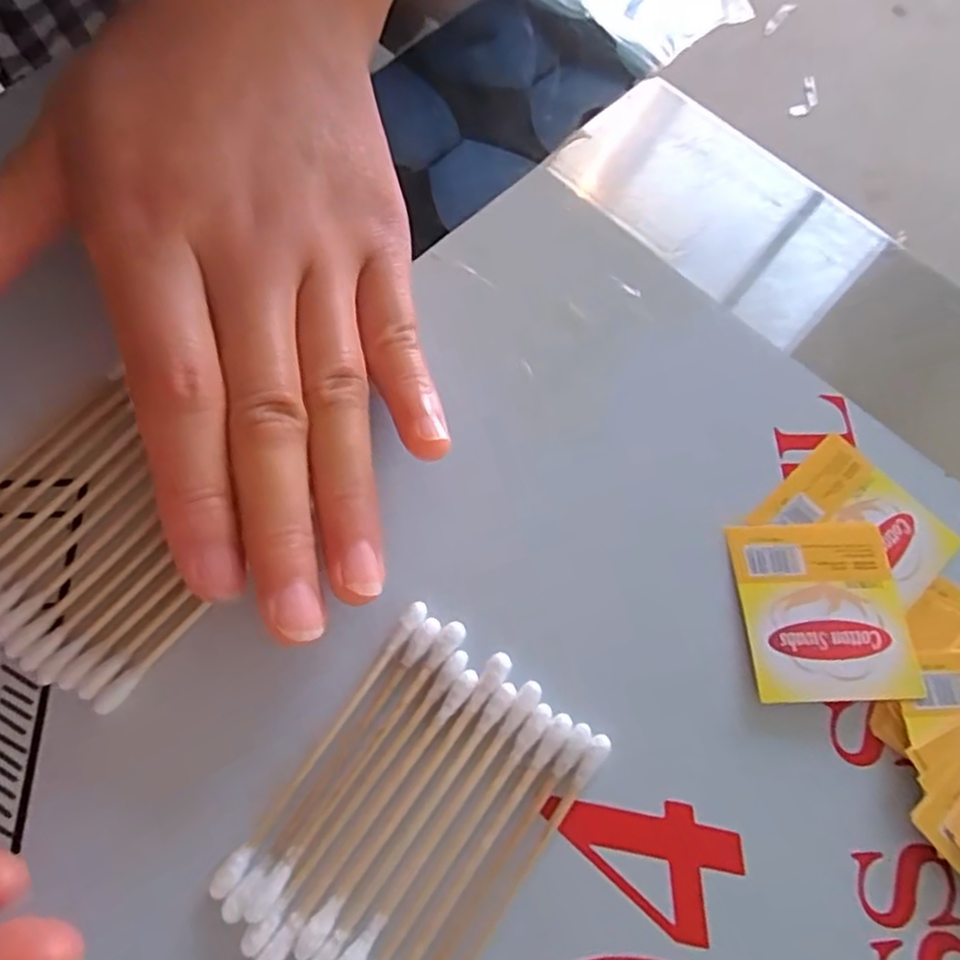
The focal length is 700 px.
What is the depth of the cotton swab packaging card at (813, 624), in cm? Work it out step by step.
Edge pixels: (726, 530), (923, 695)
Real span ≈ 6.3 cm
Apparent span = √((923 - 726)² + (695 - 530)²) = 257 px
Depth = focal length · real span / apparent span = 700 · 6.3 / 257 = 17.2 cm
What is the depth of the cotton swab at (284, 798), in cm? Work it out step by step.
Edge pixels: (421, 602), (211, 897)
Real span ≈ 7.8 cm
Apparent span = √((421 - 211)² + (897 - 602)²) = 362 px
Depth = focal length · real span / apparent span = 700 · 7.8 / 362 = 15.1 cm
